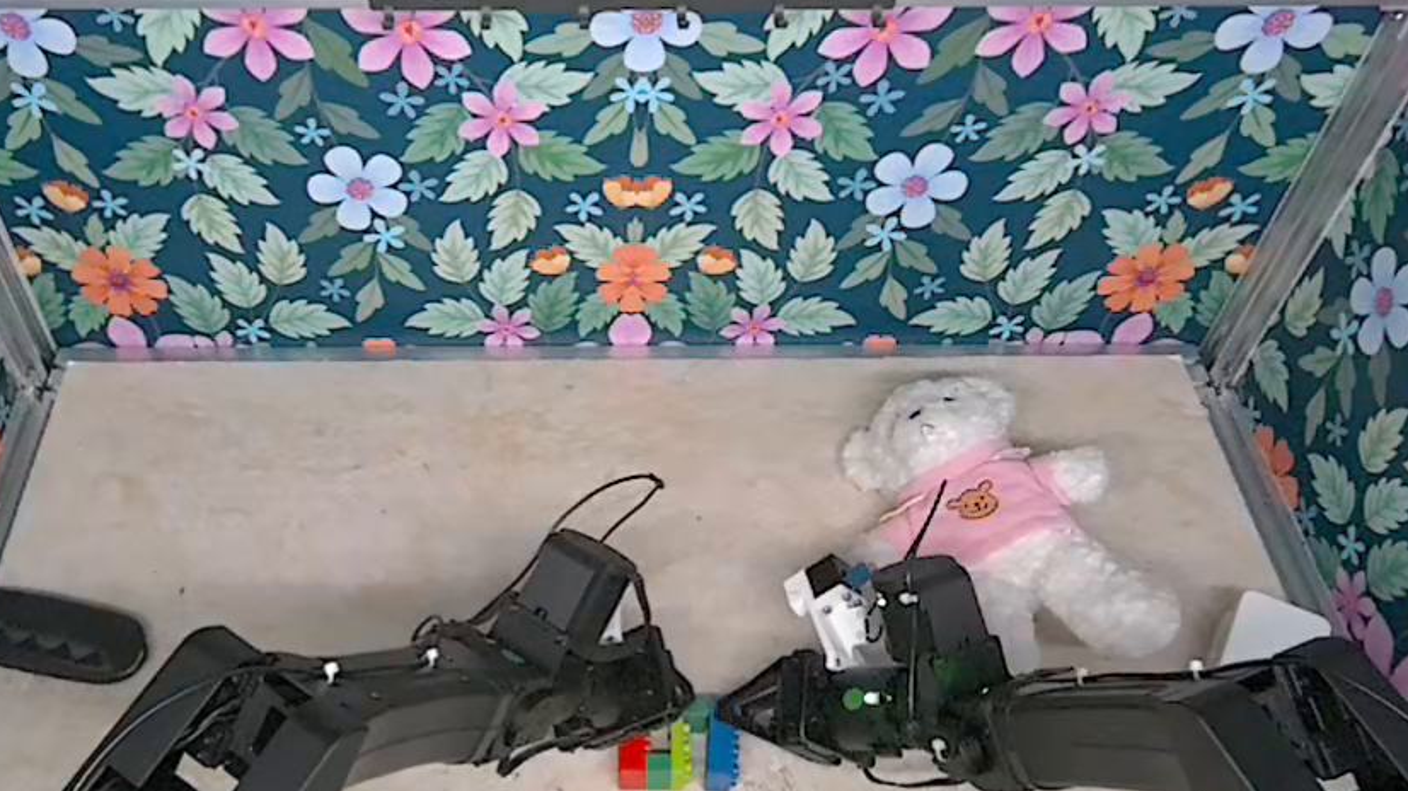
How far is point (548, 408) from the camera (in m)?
1.185
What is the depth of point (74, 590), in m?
1.044
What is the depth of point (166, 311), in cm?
122.4
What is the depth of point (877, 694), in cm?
84.5
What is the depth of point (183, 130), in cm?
106.6
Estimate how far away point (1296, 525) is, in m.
1.156
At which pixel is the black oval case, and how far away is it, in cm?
(62, 636), 98.5 cm
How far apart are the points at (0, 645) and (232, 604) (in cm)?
17.8
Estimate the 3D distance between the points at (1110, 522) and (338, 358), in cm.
73.6
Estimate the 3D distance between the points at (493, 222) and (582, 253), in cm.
8.9
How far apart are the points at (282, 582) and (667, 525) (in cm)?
33.7
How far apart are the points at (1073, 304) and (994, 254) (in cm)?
11.2
